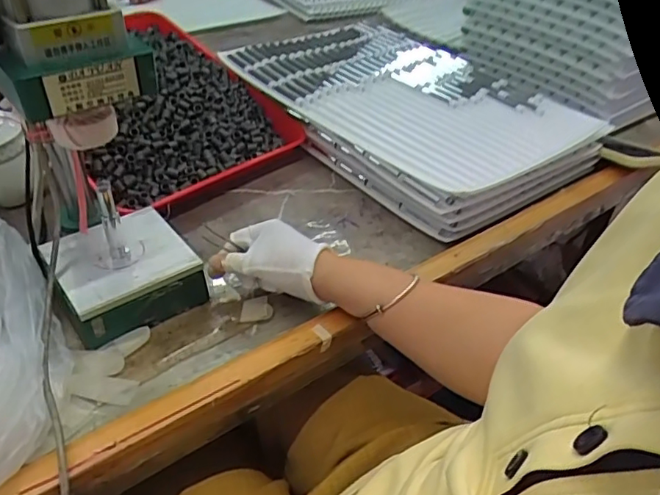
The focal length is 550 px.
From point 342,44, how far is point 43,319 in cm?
67.9

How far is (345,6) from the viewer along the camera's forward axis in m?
1.309

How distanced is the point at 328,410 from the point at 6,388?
0.291 m

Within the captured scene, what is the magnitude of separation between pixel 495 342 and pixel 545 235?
287mm

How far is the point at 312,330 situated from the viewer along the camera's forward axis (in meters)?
0.516

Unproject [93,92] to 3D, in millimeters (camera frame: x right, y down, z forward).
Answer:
(-171, -112, 400)

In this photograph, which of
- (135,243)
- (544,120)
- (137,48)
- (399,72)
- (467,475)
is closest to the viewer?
(467,475)

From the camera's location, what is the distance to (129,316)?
20.35 inches

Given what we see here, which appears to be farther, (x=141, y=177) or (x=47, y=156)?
(x=141, y=177)

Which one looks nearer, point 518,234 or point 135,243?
point 135,243

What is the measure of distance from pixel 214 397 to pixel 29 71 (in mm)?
278

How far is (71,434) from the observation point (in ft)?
1.467

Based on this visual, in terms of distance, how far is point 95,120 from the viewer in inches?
17.39

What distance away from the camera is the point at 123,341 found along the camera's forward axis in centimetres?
51.7

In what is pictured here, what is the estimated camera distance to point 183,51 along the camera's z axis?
0.851m

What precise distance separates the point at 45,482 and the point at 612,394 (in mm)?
380

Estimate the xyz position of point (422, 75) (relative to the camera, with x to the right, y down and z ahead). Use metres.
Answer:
(0.145, -0.272, 0.871)

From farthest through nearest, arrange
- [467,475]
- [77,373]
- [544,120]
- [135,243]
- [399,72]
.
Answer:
[399,72] → [544,120] → [135,243] → [77,373] → [467,475]

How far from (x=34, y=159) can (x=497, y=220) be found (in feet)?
1.760

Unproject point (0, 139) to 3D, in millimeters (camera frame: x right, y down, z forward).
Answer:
(-377, -124, 632)

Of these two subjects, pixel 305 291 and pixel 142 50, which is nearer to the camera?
pixel 142 50

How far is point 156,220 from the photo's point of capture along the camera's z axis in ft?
1.992

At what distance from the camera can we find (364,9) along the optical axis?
131.5 cm
